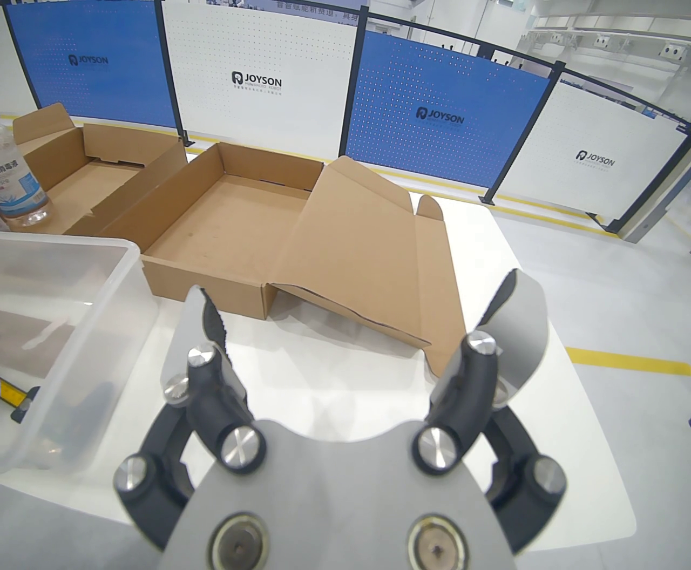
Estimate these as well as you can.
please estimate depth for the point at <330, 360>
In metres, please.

0.297 m

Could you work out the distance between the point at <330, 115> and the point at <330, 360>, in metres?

2.308 m

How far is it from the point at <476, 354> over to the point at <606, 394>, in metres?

1.761 m

